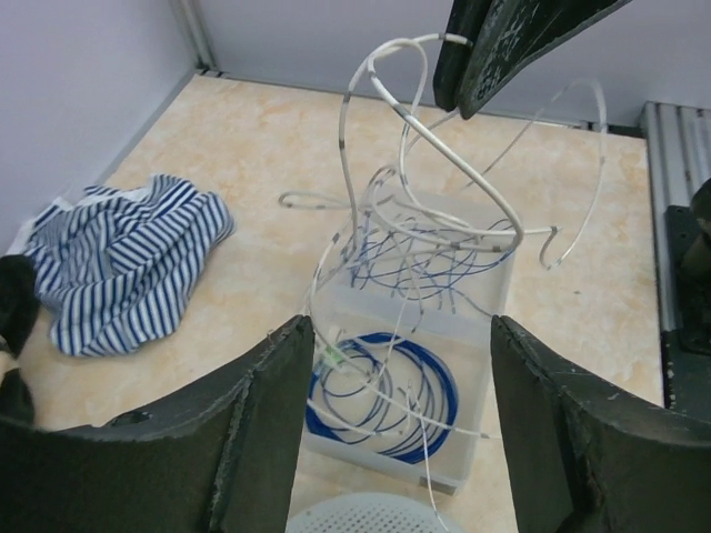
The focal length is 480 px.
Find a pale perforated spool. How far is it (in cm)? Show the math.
Location: (364, 511)
Endpoints: (299, 513), (433, 513)
Size in the image = 433 − 299 = 134 px
True size ≈ 9.8 cm
Depth = focal length × true size ÷ size in the image = 480 × 9.8 ÷ 134 = 35.1 cm
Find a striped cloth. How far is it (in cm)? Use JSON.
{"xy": [117, 247], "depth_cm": 51.0}
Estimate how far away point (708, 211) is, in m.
0.446
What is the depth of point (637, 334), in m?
0.500
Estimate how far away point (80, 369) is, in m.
0.482
